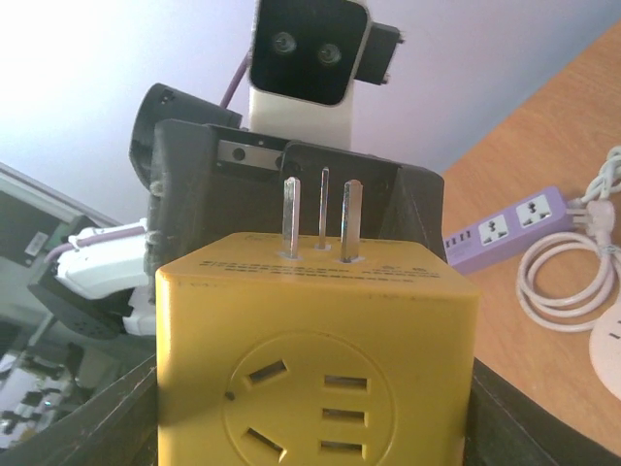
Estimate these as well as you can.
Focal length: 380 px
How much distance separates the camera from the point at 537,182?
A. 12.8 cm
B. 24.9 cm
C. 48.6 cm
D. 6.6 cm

C

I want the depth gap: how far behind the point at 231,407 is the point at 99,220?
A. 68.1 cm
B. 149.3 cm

A

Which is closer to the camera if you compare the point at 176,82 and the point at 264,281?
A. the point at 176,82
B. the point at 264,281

B

